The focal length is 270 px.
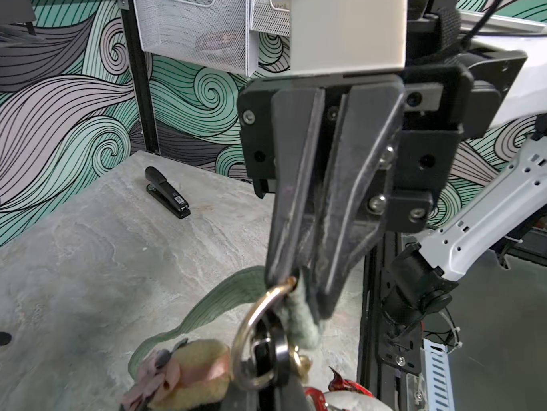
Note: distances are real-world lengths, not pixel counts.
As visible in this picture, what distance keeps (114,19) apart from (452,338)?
0.973 meters

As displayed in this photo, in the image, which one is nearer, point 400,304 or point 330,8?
point 330,8

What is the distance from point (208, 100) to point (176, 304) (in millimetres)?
520

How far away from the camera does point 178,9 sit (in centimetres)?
57.4

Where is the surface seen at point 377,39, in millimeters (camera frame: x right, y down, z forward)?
(41, -61, 112)

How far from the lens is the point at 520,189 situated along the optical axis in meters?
0.353

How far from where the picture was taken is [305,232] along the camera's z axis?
89 millimetres

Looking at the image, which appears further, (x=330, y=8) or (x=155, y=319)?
(x=155, y=319)

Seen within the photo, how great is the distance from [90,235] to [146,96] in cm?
42.1

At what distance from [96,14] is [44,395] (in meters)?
0.701

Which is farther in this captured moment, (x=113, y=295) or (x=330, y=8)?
(x=113, y=295)

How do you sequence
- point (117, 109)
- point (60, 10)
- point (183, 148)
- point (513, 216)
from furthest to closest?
1. point (183, 148)
2. point (117, 109)
3. point (60, 10)
4. point (513, 216)

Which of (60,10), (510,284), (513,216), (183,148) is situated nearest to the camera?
(513,216)

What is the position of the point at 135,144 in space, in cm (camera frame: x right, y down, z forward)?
(-42.7, -17.3, 82.4)

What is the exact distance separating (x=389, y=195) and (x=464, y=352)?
0.519 m

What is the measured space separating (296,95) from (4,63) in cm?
64.2

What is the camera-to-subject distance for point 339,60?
0.394ft

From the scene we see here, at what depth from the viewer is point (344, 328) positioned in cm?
47.8

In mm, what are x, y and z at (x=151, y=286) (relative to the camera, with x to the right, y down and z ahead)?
(-230, 143, 488)

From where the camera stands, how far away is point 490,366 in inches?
18.27

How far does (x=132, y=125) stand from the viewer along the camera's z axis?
0.795m

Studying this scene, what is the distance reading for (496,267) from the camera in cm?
65.0

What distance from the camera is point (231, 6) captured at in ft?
1.768
